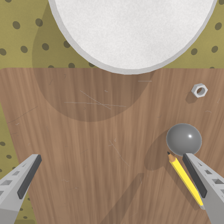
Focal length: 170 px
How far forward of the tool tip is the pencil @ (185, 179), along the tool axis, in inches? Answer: 1.0 in
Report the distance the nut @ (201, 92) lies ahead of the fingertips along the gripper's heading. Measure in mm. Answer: 32 mm
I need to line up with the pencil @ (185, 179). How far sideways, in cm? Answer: 7.6 cm right
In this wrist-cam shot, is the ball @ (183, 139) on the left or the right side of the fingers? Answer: Right
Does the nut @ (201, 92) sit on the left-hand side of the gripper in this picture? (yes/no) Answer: No
